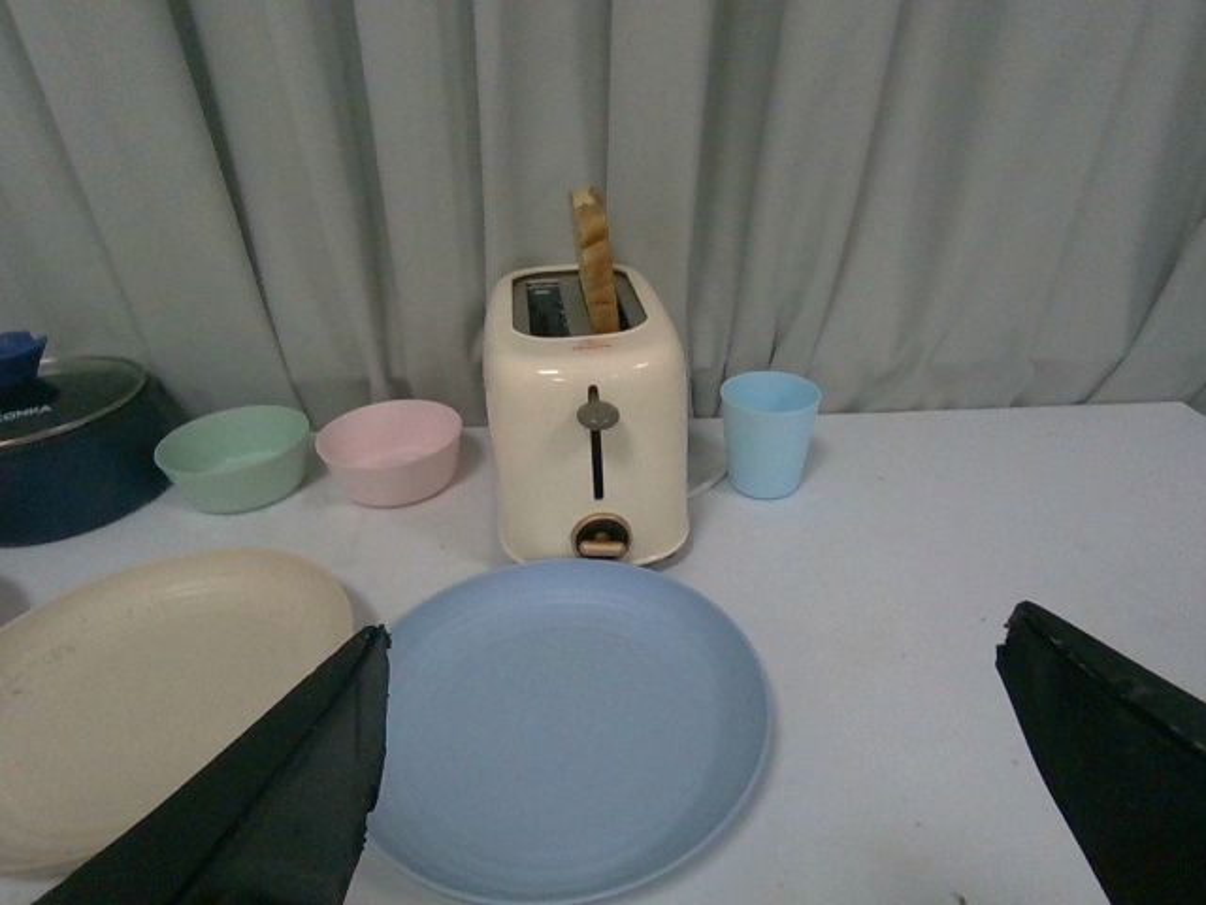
Measure the width of the toaster from the image. In cm, please. Just the number.

12.6

Find the distance between the toaster and the camera. In cm, please. Just the number.

44.8

length the toaster please
In cm, please. Just the number.

18.1

the depth at the blue plate at 579,724? In cm, please. Just the number.

40.9

